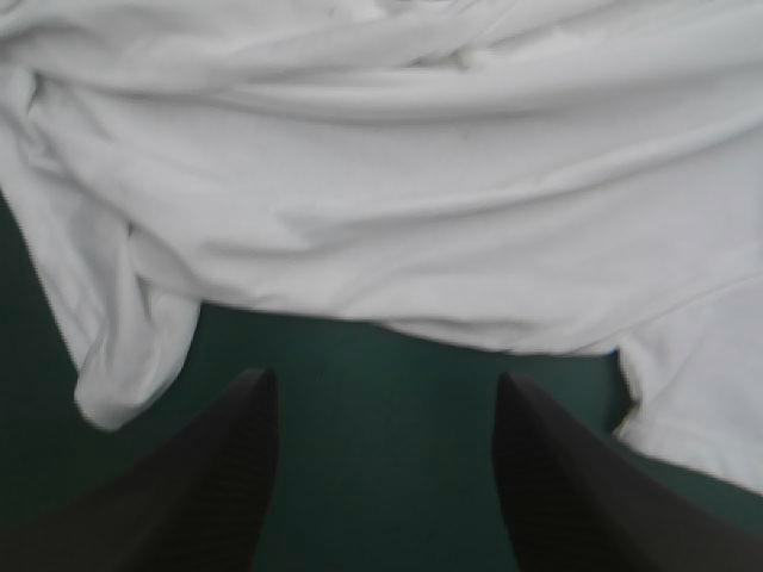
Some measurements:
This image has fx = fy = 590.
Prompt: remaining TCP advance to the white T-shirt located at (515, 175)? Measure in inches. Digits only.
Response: 8.8

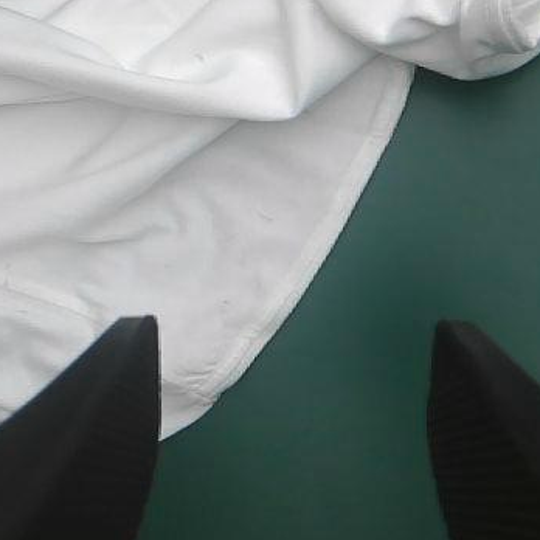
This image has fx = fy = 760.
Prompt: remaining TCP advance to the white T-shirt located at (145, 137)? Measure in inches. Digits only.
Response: 9.6

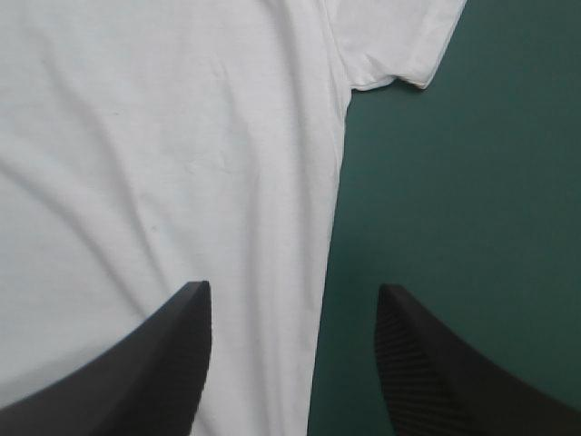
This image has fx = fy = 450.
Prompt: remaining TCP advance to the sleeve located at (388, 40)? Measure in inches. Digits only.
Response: 10.4

